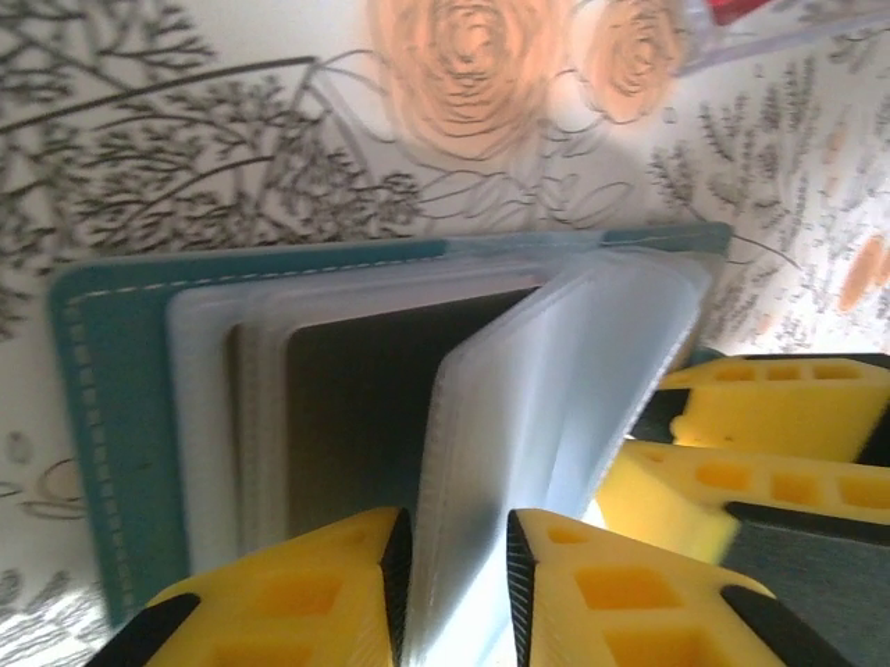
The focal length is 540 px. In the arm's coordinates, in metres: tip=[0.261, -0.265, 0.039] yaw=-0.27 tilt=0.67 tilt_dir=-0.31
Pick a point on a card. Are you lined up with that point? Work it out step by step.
Card: pixel (355, 417)
Spot straight below the gripper: (448, 521)
Offset right in the image ≈ -0.009 m
Offset up in the image ≈ 0.019 m
Image right, in the arm's axes = (cos(yaw), sin(yaw)) = (cos(-0.27), sin(-0.27)) = (0.964, -0.267)
Image up, in the arm's axes = (-sin(yaw), cos(yaw)) = (0.267, 0.964)
Move = offset right · image right + offset up · image up = -0.009 · (0.964, -0.267) + 0.019 · (0.267, 0.964) = (-0.004, 0.021) m
Goal = tip + move = (0.261, -0.265) + (-0.004, 0.021) = (0.257, -0.244) m
Length of the move = √((-0.004)² + 0.021²) = 0.021 m
Lined up (within 0.02 m)? 0.021 ≥ 0.02, so no
